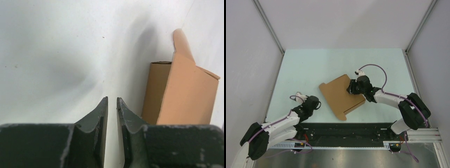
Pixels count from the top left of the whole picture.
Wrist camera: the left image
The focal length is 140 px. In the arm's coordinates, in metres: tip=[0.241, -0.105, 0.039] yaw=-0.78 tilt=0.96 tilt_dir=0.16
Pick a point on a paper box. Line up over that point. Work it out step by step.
Paper box: at (189, 101)
Where the gripper would land: (94, 95)
Error right in the picture ~ 0.131 m
Error up in the picture ~ -0.020 m
Picture right, in the arm's axes = (cos(yaw), sin(yaw)) = (cos(-0.78), sin(-0.78)) = (0.711, -0.703)
Picture up, in the arm's axes = (-sin(yaw), cos(yaw)) = (0.703, 0.711)
Move = error right * picture right + error up * picture up = 0.131 * (0.711, -0.703) + (-0.020) * (0.703, 0.711) = (0.079, -0.106) m
Goal = tip + move = (0.241, -0.105) + (0.079, -0.106) = (0.320, -0.211) m
Length of the move = sqrt(0.079**2 + (-0.106)**2) = 0.132 m
Already lined up (within 0.02 m)? 0.132 >= 0.02, so no
